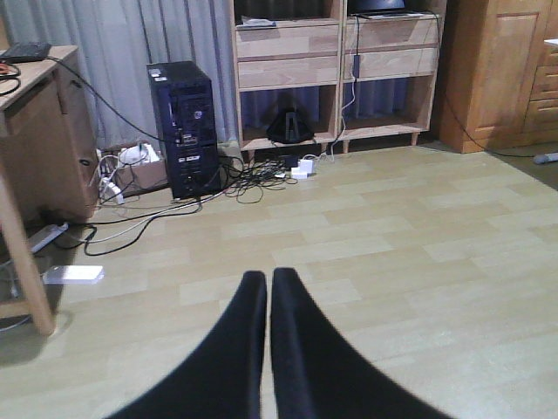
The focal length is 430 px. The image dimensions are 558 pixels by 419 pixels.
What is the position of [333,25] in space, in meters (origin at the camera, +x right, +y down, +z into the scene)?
(0.337, -0.858, 2.263)

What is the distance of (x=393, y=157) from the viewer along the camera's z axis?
8.454 ft

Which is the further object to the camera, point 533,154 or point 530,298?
point 533,154

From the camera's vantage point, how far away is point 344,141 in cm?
263.8

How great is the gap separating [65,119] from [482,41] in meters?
2.08

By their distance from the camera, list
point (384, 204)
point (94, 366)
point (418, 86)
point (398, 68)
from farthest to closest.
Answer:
point (418, 86), point (398, 68), point (384, 204), point (94, 366)

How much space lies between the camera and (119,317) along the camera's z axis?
1.45 metres

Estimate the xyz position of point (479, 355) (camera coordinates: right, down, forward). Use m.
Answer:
(0.603, 0.470, 1.250)

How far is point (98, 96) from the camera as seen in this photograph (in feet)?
7.79

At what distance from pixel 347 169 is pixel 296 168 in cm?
29.3

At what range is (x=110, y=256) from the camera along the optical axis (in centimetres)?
177.0

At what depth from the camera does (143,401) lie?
2.44 inches

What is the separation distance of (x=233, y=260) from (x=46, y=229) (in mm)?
859

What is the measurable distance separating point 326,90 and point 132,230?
54.57 inches

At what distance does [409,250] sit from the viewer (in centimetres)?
172.6

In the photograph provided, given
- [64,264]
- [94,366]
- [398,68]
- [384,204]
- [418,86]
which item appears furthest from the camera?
[418,86]

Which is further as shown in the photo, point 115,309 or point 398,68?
point 398,68

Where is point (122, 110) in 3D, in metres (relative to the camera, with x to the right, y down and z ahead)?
(-0.880, -0.486, 2.624)

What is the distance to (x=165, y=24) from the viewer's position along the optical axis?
2492 mm

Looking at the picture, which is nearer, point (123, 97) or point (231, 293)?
point (231, 293)

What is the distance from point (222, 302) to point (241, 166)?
3.852 feet

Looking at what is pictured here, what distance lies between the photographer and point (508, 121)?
256.1 centimetres

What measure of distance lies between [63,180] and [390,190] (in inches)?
61.05
